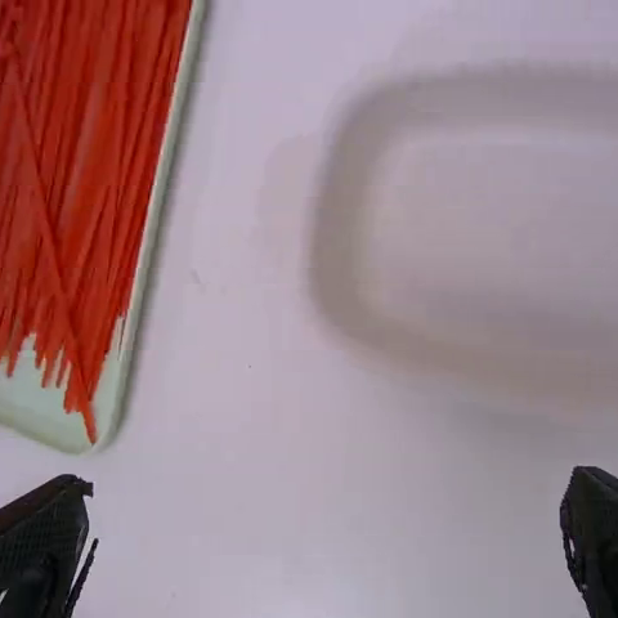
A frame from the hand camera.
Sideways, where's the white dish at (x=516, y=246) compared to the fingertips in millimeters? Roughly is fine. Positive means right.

+91

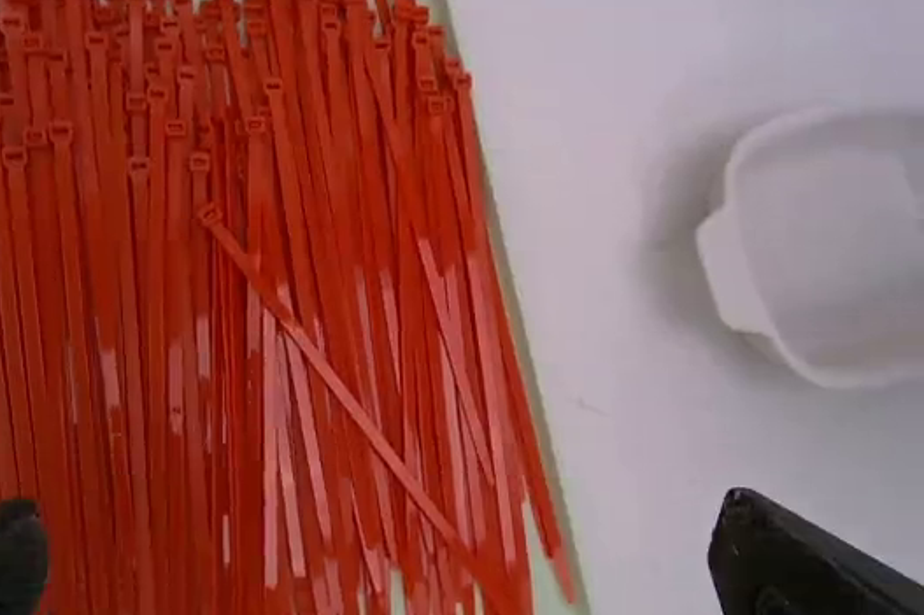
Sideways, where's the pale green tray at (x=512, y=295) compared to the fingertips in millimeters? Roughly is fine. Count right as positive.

+66

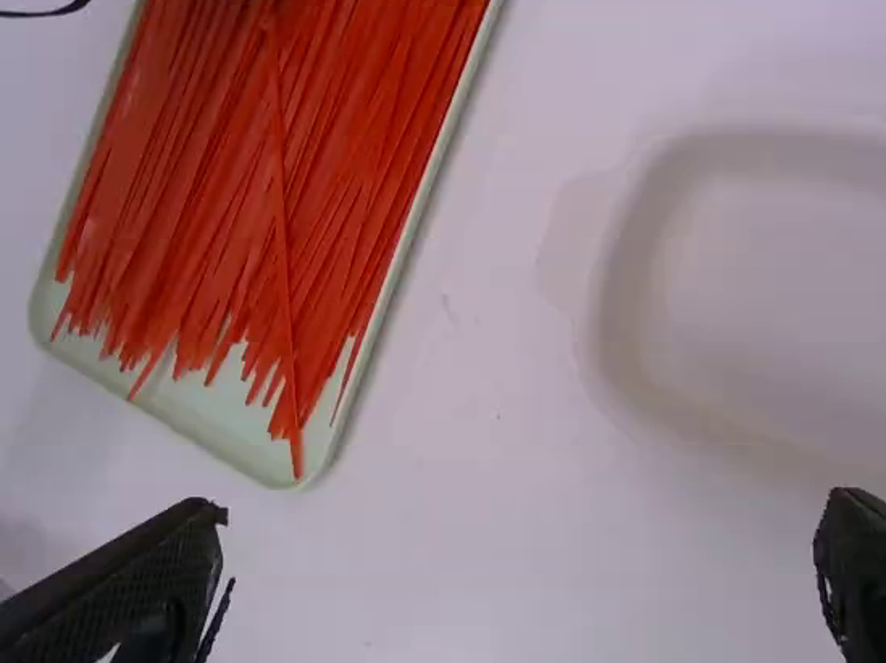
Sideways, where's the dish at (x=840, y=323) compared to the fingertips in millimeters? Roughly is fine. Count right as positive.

+134

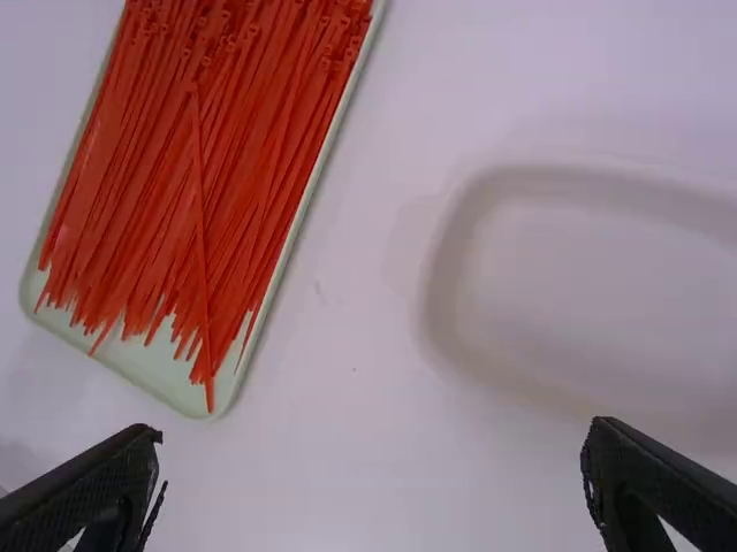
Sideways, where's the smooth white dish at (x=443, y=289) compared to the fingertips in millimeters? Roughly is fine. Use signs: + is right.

+45

